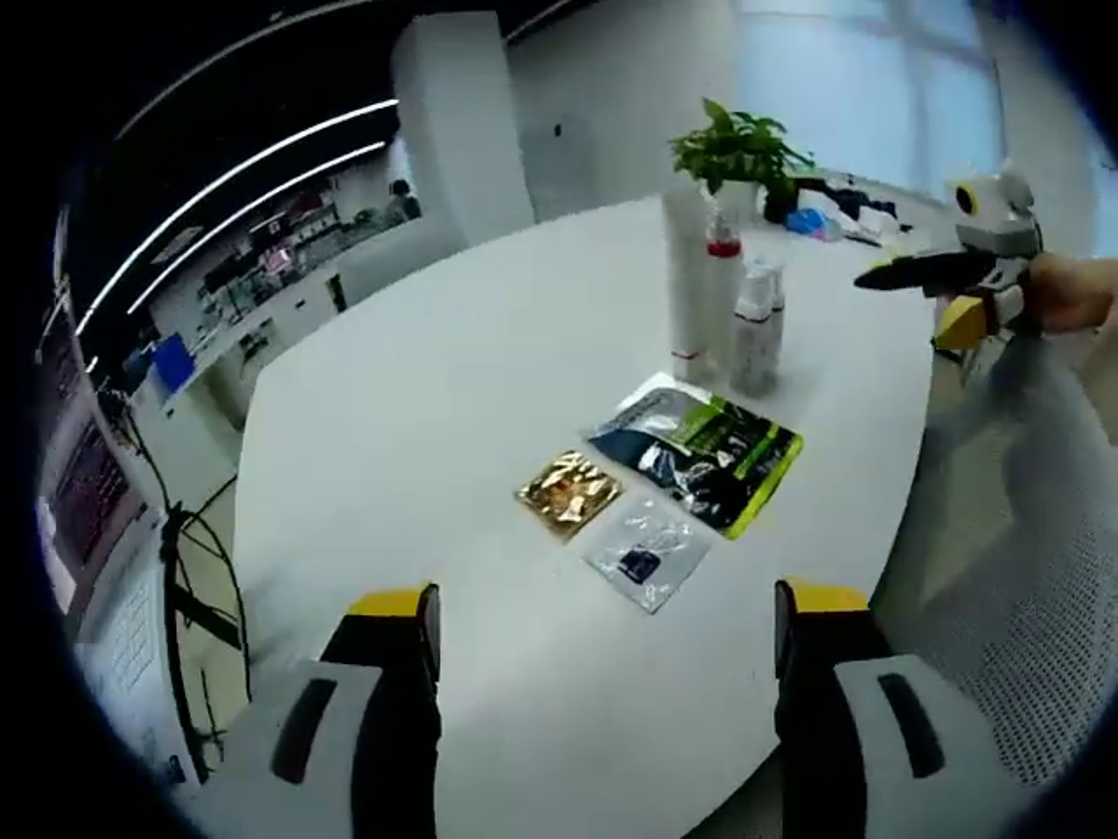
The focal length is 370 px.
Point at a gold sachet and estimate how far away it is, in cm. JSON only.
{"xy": [568, 493], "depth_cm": 27.9}
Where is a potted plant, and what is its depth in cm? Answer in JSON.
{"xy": [734, 149], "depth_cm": 74.0}
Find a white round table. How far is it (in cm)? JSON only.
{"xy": [402, 402], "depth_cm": 41.0}
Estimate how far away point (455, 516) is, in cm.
27.7
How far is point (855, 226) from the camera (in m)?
0.823
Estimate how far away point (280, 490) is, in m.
0.327
